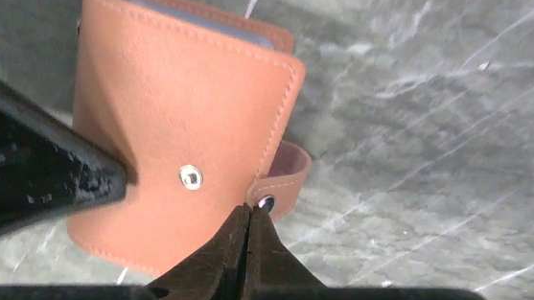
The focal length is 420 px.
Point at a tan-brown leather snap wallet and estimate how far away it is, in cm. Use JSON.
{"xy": [189, 85], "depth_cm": 13.4}
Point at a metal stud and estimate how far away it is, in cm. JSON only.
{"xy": [189, 173], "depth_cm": 14.9}
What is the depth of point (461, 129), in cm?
16.3
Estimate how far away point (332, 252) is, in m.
0.196
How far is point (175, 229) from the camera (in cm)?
16.1
